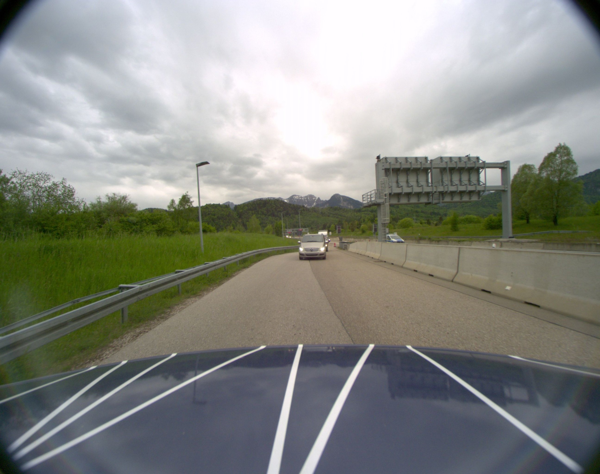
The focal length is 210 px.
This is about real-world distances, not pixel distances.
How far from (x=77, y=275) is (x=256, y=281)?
200 inches

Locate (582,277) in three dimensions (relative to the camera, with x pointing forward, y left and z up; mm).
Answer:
(3723, -4976, -667)

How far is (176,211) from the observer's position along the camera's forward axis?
47.6m

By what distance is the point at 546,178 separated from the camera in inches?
1479

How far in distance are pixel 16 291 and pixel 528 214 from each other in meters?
67.9

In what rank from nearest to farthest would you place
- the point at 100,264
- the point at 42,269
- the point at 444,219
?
the point at 42,269, the point at 100,264, the point at 444,219

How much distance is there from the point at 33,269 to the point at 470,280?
11.9m

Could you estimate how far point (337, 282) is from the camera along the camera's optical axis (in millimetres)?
7717

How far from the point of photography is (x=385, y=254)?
12.9 meters

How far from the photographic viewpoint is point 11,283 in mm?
4309

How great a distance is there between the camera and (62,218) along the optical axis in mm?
11343

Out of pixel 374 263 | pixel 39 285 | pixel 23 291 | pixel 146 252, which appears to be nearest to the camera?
pixel 23 291

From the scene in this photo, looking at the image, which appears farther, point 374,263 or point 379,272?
point 374,263

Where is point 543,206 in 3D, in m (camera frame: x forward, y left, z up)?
(38.51, -44.31, 5.99)

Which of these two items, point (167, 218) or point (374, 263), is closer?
point (374, 263)

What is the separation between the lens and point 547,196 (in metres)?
38.0

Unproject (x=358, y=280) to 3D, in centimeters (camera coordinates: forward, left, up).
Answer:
(786, -214, -155)

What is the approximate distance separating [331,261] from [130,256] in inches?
414

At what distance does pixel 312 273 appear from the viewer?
9.62m

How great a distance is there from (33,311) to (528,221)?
69877mm

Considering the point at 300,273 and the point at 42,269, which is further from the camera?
the point at 300,273

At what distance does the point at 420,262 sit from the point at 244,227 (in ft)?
166

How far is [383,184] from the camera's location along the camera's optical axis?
20955 millimetres
